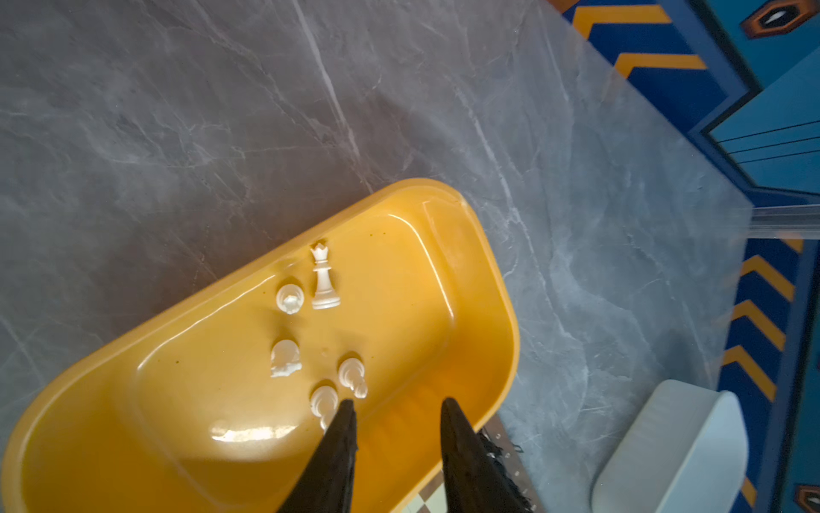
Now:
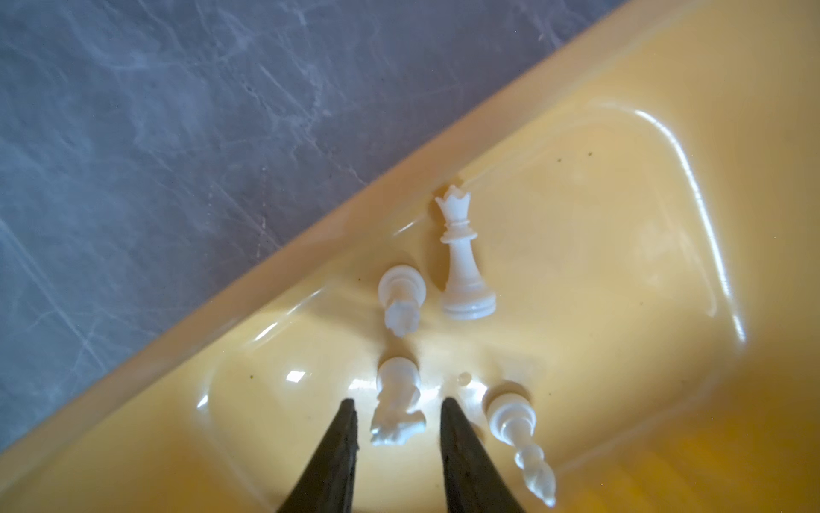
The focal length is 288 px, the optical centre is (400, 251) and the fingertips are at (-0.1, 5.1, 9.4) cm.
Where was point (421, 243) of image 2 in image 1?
[303, 272]
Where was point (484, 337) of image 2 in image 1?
[335, 325]
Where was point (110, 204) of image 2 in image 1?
[81, 240]
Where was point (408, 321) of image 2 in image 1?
[294, 307]
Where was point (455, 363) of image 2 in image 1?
[320, 342]
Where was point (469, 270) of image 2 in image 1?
[326, 285]
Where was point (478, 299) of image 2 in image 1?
[329, 298]
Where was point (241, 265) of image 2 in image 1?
[183, 283]
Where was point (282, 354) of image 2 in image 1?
[205, 343]
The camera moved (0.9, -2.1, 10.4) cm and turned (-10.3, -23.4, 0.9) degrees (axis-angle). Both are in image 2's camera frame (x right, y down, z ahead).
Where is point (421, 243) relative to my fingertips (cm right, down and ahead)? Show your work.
Same point in image 1: (303, 272)
Lens distortion: small, but non-square pixels can throw off triangulation
Depth by eye ≈ 10.8 cm
Right of the camera = (x - centre x) * depth / focal length = (421 - 400) * 10.8 / 288 = 0.8 cm
Down from the camera = (y - centre y) * depth / focal length = (243 - 251) * 10.8 / 288 = -0.3 cm
Offset = (right, down, depth) - fingertips = (0.8, -0.3, 10.8) - (-0.1, 5.1, 9.4) = (0.9, -5.4, 1.4) cm
Would the fingertips close on that exact spot? no
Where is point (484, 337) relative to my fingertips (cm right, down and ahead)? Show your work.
Same point in image 1: (335, 325)
Lens distortion: small, but non-square pixels can throw off triangulation
Depth by eye ≈ 11.7 cm
Right of the camera ≈ 3.4 cm
Down from the camera ≈ 3.3 cm
Offset = (right, down, depth) - fingertips = (3.4, 3.3, 11.7) - (-0.1, 5.1, 9.4) = (3.5, -1.8, 2.3) cm
Would the fingertips close on that exact spot? no
